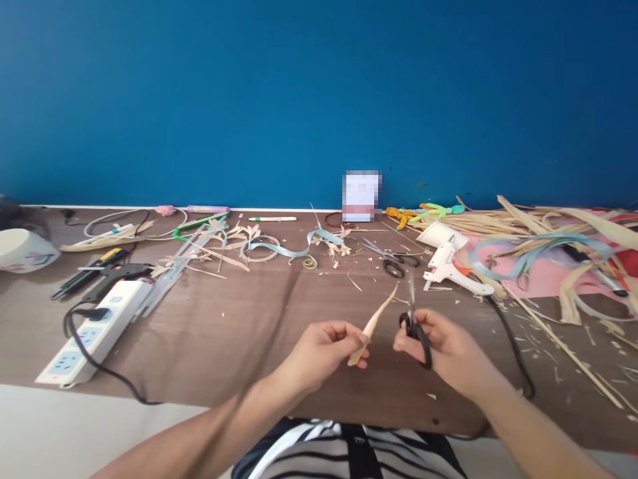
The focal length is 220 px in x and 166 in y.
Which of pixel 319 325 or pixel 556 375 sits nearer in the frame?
pixel 319 325

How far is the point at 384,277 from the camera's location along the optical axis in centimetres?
41.3

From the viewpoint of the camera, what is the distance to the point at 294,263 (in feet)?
1.463

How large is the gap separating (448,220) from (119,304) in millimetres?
669

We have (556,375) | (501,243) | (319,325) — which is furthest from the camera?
(501,243)

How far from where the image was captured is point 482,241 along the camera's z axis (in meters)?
0.458

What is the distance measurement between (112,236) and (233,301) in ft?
1.298

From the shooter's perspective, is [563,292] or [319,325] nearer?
[319,325]

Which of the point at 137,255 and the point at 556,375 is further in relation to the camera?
the point at 137,255

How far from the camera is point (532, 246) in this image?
0.415 m

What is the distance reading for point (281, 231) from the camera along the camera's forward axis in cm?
51.2

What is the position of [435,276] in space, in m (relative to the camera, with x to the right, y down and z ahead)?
(0.210, 0.087, 0.387)

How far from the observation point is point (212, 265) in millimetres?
455

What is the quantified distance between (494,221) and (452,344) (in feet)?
1.286

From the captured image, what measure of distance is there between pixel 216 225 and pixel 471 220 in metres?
0.581

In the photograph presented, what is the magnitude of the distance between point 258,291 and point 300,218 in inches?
9.86

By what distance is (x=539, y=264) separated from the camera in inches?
16.37

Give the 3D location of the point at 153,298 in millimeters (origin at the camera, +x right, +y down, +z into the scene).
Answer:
(-308, 146, 404)

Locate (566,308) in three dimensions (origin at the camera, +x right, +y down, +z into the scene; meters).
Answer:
(0.402, 0.149, 0.351)

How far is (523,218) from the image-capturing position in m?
0.454

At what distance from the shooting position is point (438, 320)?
0.833ft

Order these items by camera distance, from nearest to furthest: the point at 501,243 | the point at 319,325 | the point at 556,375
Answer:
the point at 319,325
the point at 556,375
the point at 501,243

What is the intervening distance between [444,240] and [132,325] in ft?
1.963
